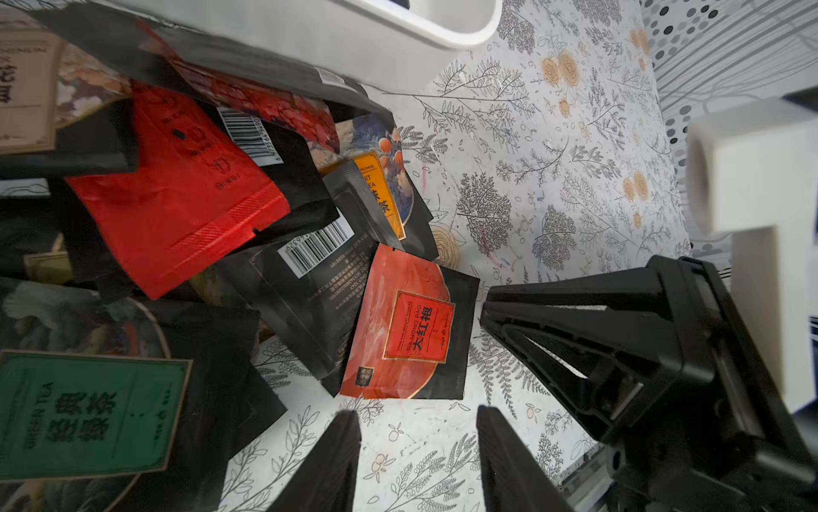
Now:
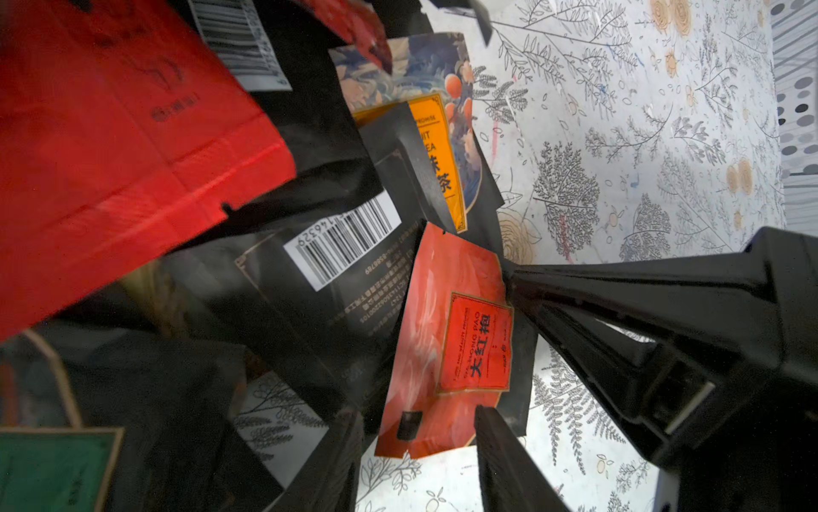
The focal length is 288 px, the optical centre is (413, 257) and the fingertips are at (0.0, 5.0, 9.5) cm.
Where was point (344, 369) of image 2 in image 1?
[320, 332]
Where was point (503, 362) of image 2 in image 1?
[442, 342]
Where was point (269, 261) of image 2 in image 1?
[268, 260]
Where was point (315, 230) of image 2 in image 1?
[297, 241]
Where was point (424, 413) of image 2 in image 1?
[374, 370]
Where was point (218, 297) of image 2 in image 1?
[239, 282]
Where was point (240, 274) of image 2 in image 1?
[252, 268]
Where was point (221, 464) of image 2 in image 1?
[248, 389]
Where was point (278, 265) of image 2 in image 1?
[274, 262]
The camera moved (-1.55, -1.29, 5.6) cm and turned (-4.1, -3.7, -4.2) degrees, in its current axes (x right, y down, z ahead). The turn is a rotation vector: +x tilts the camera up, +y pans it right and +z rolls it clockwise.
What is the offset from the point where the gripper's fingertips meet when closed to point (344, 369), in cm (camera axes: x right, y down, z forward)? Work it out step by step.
In image 1: (320, 332)
Lens distortion: small
With the camera's turn undone = (320, 332) rotated by (4.1, 3.7, 4.2) degrees = (337, 303)
Parallax in y = 303 - 369 = -66 px
Pixels from centre = 303 - 257 = 46 px
Depth = (focal length * move down - pixels from centre * move ahead) / parallax = (288 * (-1.29) - 46 * 5.6) / (-66) = (-371.52 - 257.6) / (-66) = -629.12 / (-66) = 9.5 cm
Right of the camera: about -2.3 cm
Down from the camera: about 3.5 cm
Offset = (right, down, depth) - fingertips = (-2.3, 3.5, 9.5) - (0.0, 5.0, 9.5) = (-2.3, -1.5, 0.0) cm
Between the fingers? maybe
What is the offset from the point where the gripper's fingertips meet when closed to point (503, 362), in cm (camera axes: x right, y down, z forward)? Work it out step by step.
In image 1: (442, 342)
Lens distortion: small
With the camera's turn undone = (442, 342) rotated by (4.1, 3.7, 4.2) degrees = (455, 323)
Parallax in x = 455 - 503 = -48 px
Pixels from centre = 455 - 413 = 42 px
Depth = (focal length * move right - pixels from centre * move ahead) / parallax = (288 * (-1.55) - 42 * 5.6) / (-48) = (-446.4 - 235.2) / (-48) = -681.6 / (-48) = 14.2 cm
Right of the camera: about 4.5 cm
Down from the camera: about 4.8 cm
Offset = (right, down, depth) - fingertips = (4.5, 4.8, 14.2) - (0.0, 5.0, 9.5) = (4.5, -0.2, 4.7) cm
Between the fingers? no
